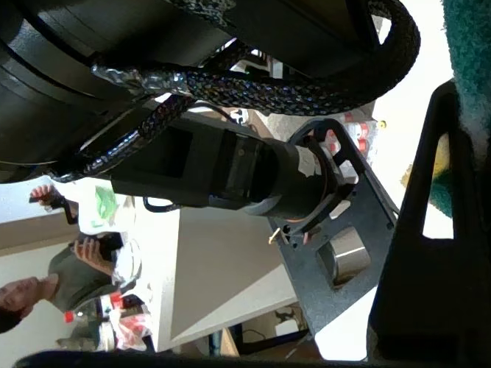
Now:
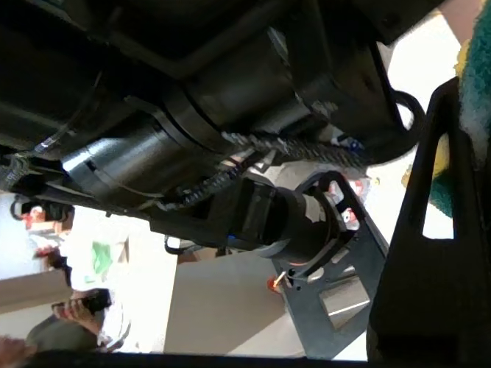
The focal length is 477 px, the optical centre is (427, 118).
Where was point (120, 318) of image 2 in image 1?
[131, 261]
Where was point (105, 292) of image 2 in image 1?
[115, 235]
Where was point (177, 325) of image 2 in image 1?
[185, 270]
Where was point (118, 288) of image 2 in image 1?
[126, 232]
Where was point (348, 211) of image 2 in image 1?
[346, 163]
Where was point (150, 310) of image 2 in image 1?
[158, 253]
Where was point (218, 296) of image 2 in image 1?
[227, 238]
